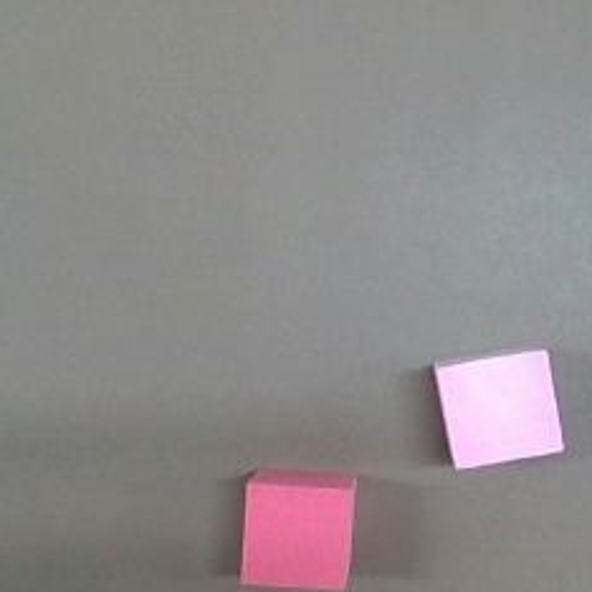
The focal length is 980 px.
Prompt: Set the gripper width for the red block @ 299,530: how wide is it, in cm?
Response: ~6.3 cm.

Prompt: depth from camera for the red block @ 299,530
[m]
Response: ~0.559 m.

